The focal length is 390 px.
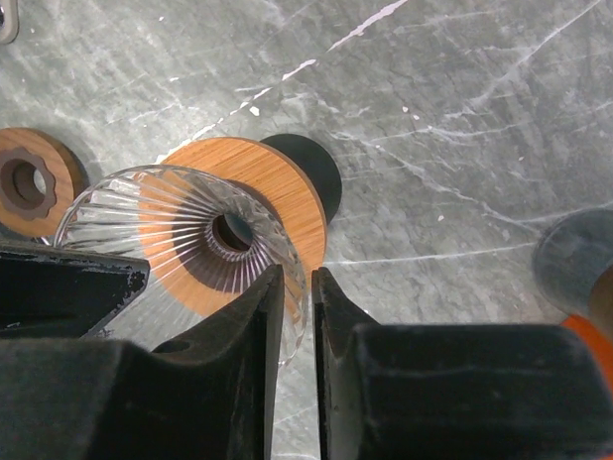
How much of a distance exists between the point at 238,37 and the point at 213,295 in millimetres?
213

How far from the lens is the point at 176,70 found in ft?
1.07

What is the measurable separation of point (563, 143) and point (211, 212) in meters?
0.27

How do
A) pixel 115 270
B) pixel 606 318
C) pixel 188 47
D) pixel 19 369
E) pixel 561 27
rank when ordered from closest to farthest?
pixel 19 369 → pixel 115 270 → pixel 606 318 → pixel 561 27 → pixel 188 47

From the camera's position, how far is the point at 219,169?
0.19 meters

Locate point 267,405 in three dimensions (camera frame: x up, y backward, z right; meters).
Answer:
(-0.044, -0.097, -0.010)

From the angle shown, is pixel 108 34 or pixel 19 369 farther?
pixel 108 34

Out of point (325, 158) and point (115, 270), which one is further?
point (325, 158)

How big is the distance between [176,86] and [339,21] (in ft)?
0.48

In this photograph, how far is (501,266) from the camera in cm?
32.5

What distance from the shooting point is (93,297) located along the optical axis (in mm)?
136

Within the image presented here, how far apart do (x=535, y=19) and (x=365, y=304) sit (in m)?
0.26

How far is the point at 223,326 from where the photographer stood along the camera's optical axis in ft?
0.28

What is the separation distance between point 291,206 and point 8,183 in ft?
1.05

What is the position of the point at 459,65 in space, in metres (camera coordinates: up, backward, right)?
(0.123, -0.286, 0.115)

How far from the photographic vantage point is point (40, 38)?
1.108 feet

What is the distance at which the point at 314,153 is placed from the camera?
0.999 ft

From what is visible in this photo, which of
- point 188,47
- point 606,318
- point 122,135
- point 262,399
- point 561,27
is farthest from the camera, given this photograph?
point 122,135

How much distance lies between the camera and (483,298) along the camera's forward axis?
0.34 m

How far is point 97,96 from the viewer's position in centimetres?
34.4

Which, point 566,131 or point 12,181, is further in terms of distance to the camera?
point 12,181

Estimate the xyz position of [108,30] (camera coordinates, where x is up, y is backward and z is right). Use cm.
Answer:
(16.8, -32.5, -16.6)

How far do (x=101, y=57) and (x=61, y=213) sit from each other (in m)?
0.14
